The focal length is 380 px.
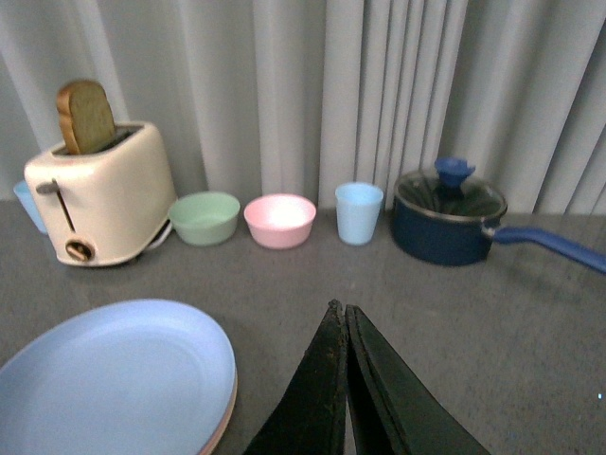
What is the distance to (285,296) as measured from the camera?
512 millimetres

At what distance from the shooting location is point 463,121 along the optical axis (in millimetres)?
653

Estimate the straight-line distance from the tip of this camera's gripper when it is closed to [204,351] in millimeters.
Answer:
340

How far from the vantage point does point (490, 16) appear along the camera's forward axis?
56.3cm

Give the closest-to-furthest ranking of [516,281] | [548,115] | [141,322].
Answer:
[141,322]
[516,281]
[548,115]

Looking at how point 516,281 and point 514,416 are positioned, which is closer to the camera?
point 514,416

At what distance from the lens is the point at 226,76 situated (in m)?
0.61

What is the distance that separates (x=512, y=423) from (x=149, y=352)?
376mm

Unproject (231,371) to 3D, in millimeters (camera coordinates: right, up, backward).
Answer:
(-70, -136, -367)

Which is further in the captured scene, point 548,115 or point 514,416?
point 548,115

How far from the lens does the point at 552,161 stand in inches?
26.52

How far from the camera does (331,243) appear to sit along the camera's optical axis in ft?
2.04

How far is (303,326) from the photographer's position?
464 mm

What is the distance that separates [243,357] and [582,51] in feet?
2.10

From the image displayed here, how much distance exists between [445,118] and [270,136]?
0.997 ft

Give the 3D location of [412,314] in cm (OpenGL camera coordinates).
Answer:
(13.9, -10.5, -48.1)

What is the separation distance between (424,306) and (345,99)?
344mm

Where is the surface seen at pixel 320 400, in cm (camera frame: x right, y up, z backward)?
(0.3, -2.9, -6.5)

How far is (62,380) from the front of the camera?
14.85 inches

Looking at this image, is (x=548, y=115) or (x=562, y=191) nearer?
(x=548, y=115)

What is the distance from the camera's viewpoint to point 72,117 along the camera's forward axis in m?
0.51

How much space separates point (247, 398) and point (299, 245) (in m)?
0.28

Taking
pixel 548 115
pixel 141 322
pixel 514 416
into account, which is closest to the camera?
pixel 514 416

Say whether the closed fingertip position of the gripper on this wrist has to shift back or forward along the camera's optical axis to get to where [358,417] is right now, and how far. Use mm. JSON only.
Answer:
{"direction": "back", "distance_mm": 26}

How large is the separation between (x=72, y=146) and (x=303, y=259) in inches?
14.47

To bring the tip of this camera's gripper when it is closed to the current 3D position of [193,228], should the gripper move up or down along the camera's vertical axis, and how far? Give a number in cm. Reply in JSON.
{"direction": "up", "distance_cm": 2.7}

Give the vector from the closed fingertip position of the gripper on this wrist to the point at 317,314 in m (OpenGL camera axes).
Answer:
(0.010, -0.082, -0.381)
